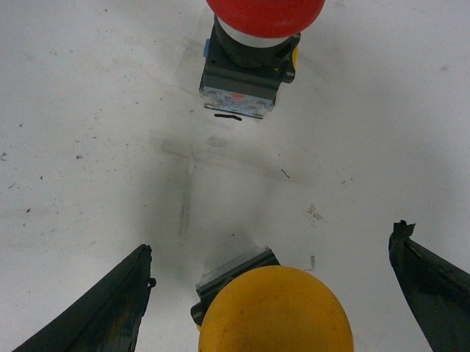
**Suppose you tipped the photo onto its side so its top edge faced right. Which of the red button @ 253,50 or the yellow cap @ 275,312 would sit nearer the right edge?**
The red button.

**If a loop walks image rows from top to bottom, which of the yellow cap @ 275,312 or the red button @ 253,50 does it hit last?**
The yellow cap.

